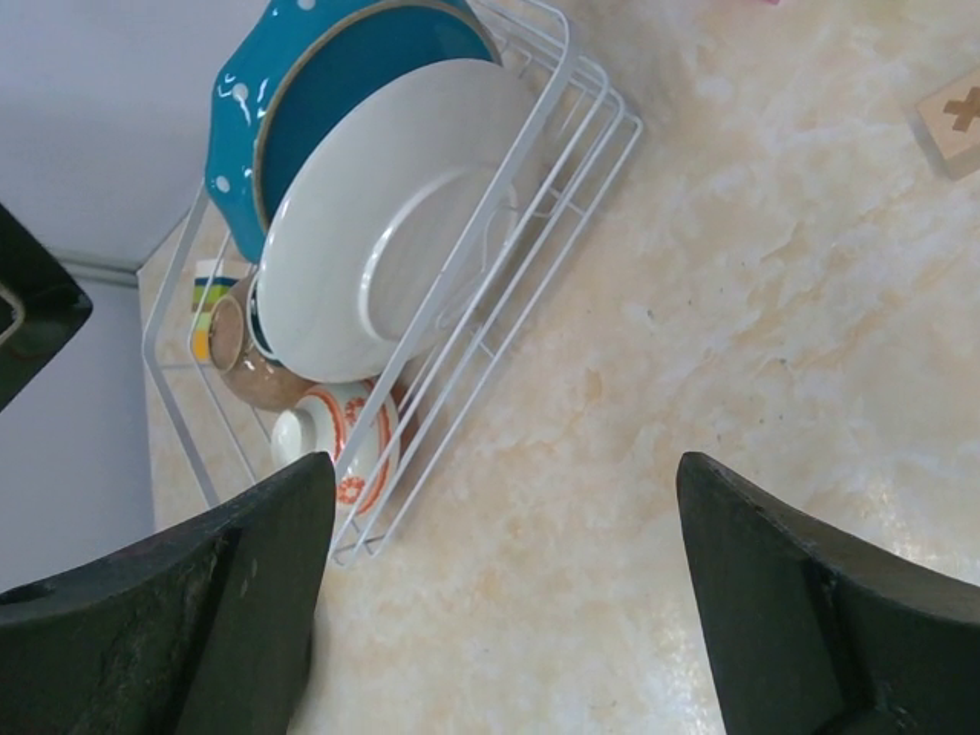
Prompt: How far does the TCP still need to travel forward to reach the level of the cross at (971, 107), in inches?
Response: 6.9

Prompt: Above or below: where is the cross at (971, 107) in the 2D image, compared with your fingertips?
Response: above

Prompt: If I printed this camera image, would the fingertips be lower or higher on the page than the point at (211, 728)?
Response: higher

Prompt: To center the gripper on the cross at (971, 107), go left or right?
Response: right

